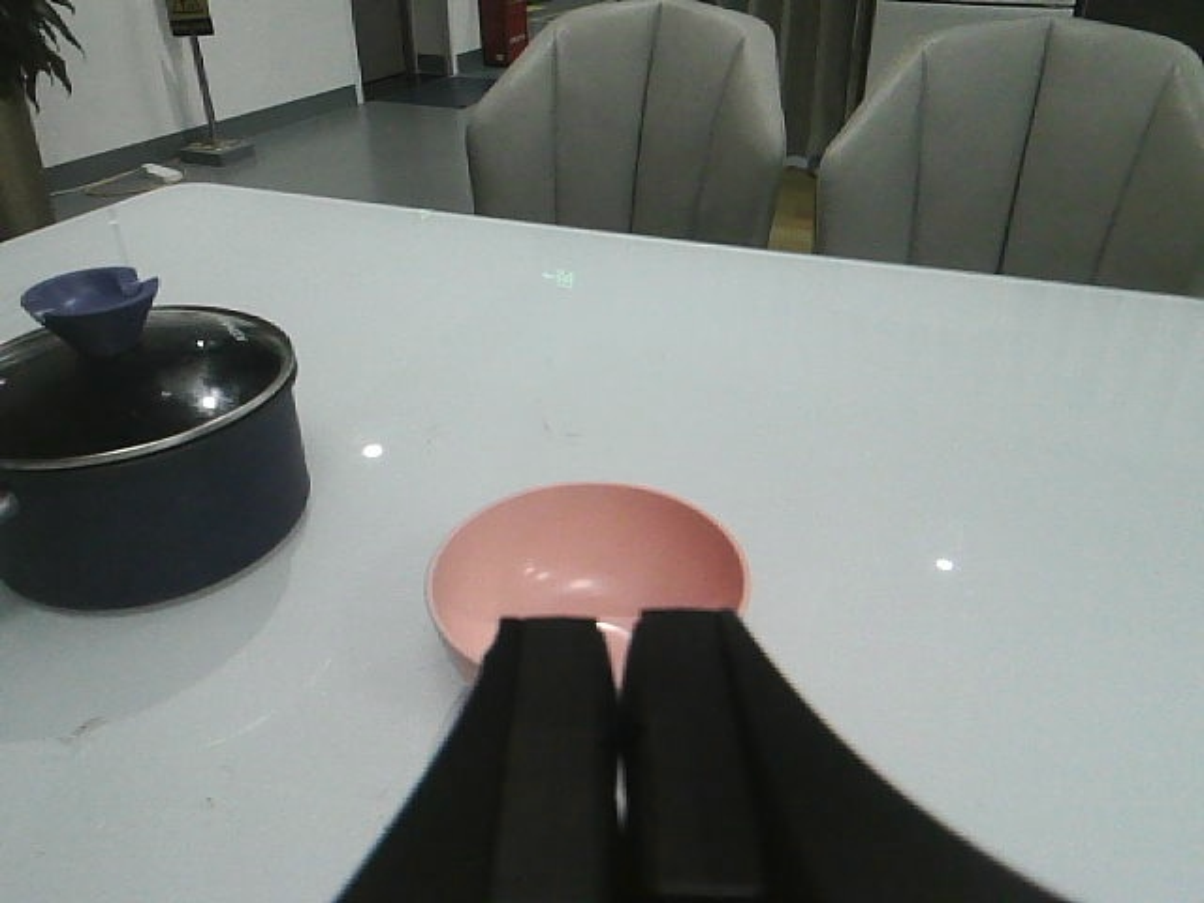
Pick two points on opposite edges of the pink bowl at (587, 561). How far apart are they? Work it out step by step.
True span ~ 13.4 cm
Opposite edges: (431, 563), (747, 596)
Span in the image = sqrt((747 - 431)**2 + (596 - 563)**2) = 318 px
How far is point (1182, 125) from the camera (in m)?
1.04
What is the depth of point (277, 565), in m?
0.48
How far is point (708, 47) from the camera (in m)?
1.29
